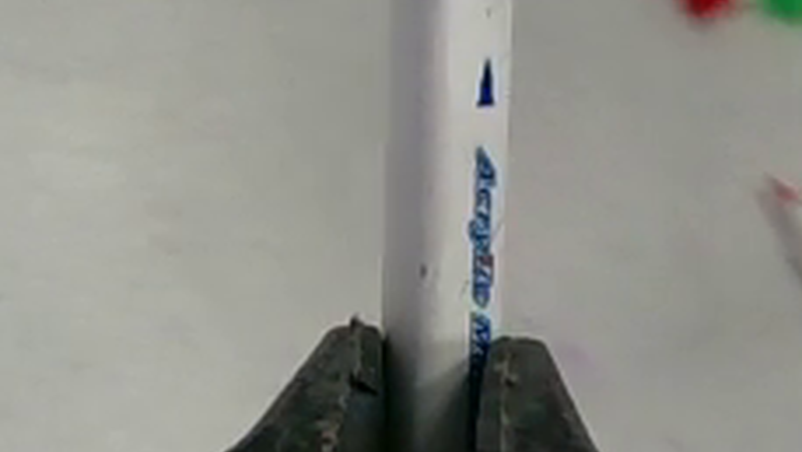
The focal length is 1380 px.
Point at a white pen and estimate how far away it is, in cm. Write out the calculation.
Position in the image: (453, 183)
Edge pixels: (386, 217), (501, 220)
Size in pixels = sqrt((501 - 386)^2 + (220 - 217)^2) = 115 px
Physical size: about 1.2 cm
Depth = focal length * physical size / size in pixels = 1380 * 1.2 / 115 = 14.4 cm
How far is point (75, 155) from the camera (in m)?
0.27
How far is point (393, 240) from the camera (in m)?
0.14
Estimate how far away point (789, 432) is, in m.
0.38
